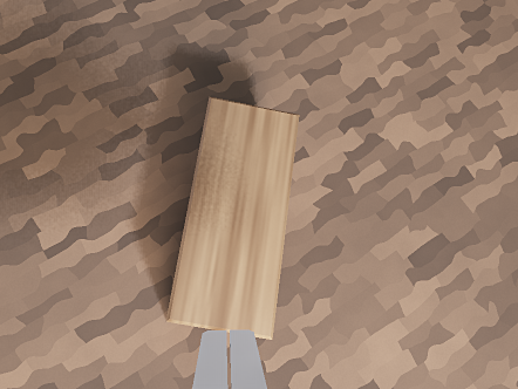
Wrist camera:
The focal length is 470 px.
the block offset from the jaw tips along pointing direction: 73 millimetres
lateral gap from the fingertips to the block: right by 5 millimetres
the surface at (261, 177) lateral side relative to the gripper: right
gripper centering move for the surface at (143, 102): left by 49 millimetres, then up by 25 millimetres
